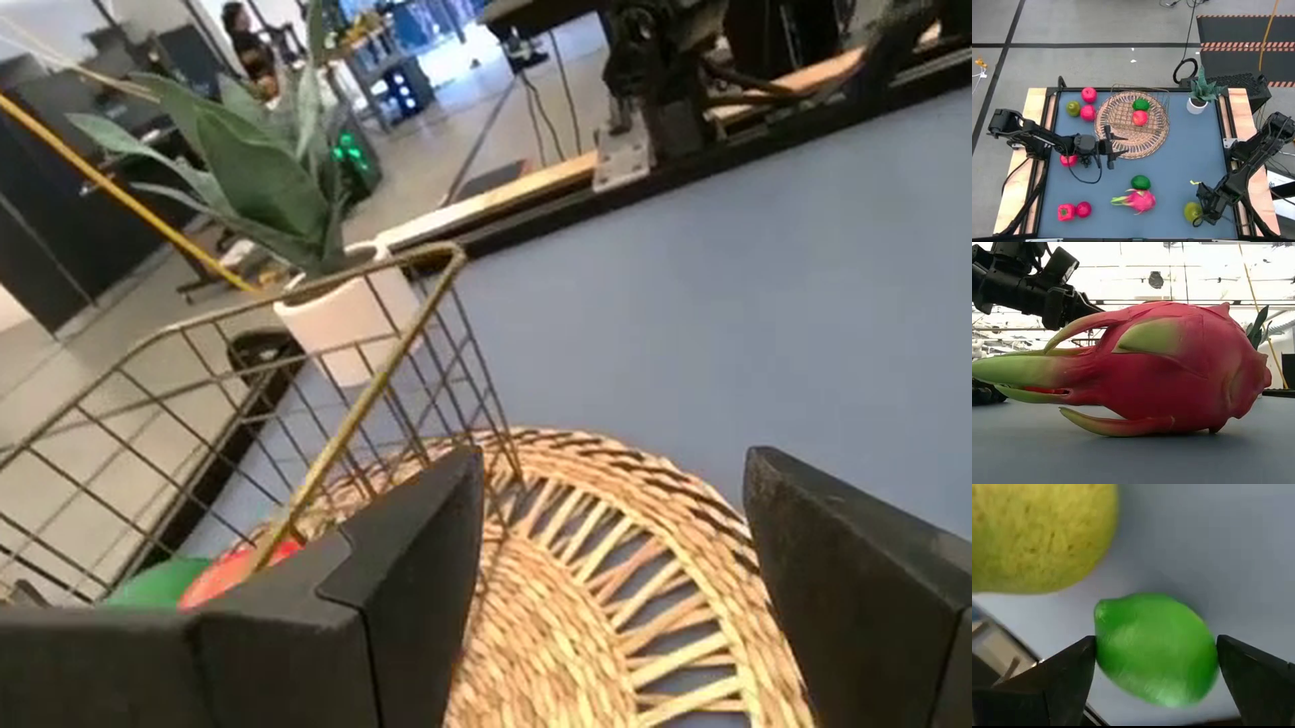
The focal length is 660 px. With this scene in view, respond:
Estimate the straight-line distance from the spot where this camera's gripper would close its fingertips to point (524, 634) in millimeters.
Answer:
170

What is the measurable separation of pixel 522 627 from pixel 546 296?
10.70 inches

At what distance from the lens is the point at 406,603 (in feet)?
0.23

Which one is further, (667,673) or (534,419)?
(534,419)

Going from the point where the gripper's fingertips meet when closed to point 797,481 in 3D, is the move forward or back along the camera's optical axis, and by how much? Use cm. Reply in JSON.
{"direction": "back", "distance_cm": 2.3}

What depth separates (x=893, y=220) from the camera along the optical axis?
356mm

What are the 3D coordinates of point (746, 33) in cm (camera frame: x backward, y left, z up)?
(-84.9, -35.0, 44.6)

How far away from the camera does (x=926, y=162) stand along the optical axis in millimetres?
388

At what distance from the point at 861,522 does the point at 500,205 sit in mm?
591

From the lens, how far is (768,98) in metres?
0.52

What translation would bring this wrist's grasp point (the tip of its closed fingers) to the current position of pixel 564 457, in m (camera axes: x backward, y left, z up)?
(-0.216, -0.018, -0.027)

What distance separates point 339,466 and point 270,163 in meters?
0.19

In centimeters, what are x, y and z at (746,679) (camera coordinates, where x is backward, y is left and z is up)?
(-19.9, -8.3, -10.0)

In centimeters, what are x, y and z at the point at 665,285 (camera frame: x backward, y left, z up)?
(-41.5, -11.6, 5.0)

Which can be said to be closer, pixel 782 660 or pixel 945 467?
pixel 782 660

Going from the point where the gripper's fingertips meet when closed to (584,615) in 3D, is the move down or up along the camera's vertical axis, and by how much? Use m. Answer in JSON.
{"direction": "down", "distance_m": 0.077}

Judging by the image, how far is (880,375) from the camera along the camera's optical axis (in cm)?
27.5

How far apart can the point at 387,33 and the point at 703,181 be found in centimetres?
482.1

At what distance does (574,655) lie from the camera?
237mm

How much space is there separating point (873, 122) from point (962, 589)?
1.695ft

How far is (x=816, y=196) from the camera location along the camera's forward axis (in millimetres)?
417

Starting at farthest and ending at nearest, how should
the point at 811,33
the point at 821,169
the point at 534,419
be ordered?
the point at 811,33 > the point at 821,169 > the point at 534,419

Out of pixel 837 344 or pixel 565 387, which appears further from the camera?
pixel 565 387

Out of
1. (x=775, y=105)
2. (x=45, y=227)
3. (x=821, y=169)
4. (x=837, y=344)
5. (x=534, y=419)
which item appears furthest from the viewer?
(x=45, y=227)

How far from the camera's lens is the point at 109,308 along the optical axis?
5.08 m

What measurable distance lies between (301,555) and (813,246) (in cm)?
38.3

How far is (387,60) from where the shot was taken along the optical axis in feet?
15.69
